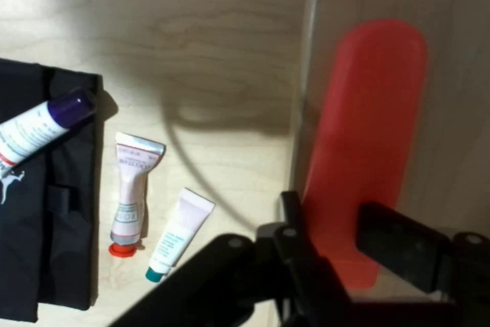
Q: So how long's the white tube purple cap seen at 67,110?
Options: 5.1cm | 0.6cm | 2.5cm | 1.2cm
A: 2.5cm
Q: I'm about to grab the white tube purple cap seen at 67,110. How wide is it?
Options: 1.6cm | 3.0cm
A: 1.6cm
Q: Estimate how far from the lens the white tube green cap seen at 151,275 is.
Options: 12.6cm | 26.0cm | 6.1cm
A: 26.0cm
